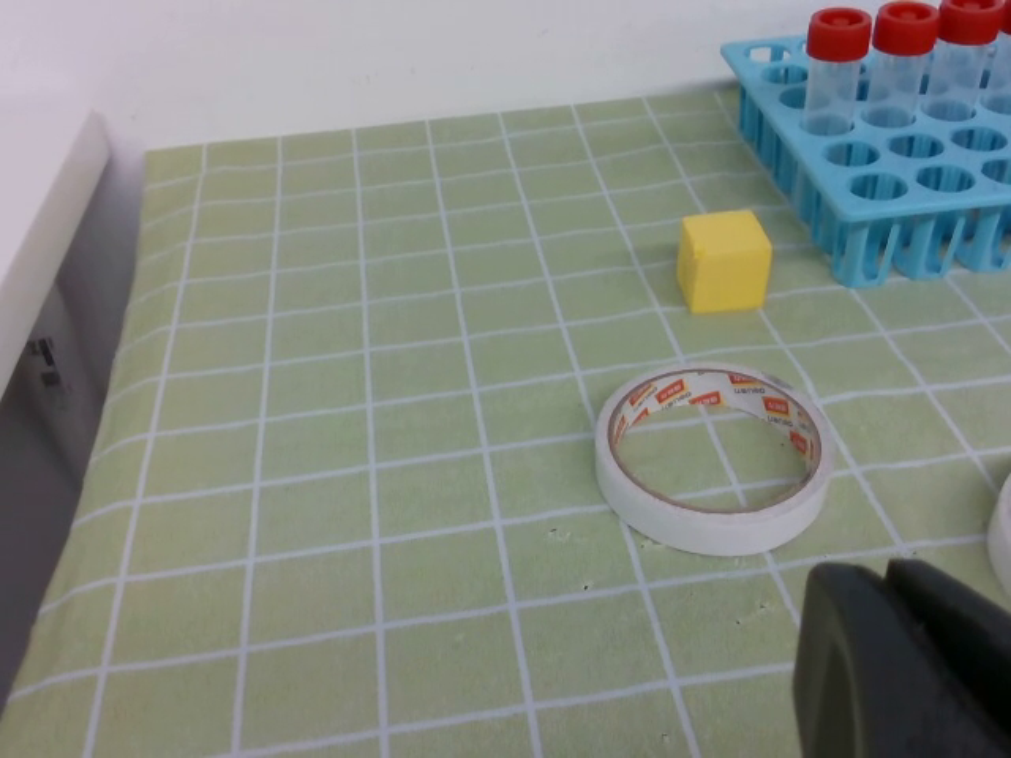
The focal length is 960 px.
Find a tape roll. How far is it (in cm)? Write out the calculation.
Position in the image: (749, 529)
Edge pixels: (596, 459), (833, 459)
Span in the image = 833 - 596 = 237 px
Physical span ~ 9.2 cm
Distance from the camera = focal length * physical span / span in the image = 960 * 9.2 / 237 = 37.3 cm
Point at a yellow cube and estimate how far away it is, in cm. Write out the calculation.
Position in the image: (724, 256)
Edge pixels: (720, 213), (727, 310)
Span in the image = sqrt((727 - 720)**2 + (310 - 213)**2) = 97 px
Physical span ~ 4.8 cm
Distance from the camera = focal length * physical span / span in the image = 960 * 4.8 / 97 = 47.5 cm
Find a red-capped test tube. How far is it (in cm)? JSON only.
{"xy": [838, 30], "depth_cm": 47.4}
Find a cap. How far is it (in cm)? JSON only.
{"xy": [907, 27], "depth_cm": 47.3}
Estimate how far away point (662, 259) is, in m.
0.525
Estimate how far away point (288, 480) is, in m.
0.414
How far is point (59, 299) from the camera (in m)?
0.658
